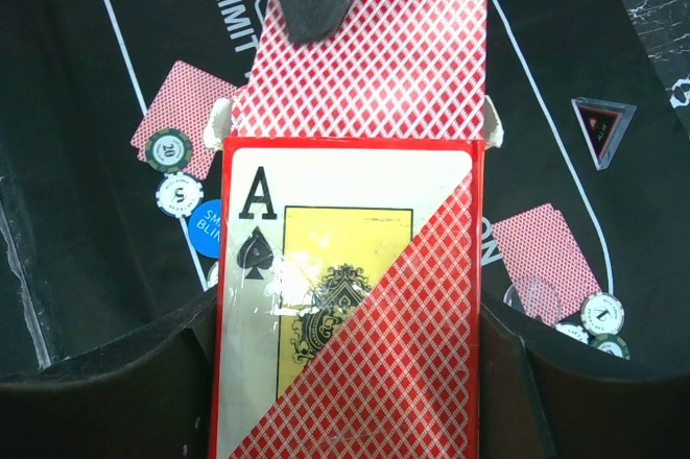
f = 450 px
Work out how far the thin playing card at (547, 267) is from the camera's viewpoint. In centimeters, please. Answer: roughly 40.1 cm
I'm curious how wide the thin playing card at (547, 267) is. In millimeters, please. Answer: roughly 69 mm
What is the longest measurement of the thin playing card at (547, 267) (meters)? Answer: roughly 0.099 m
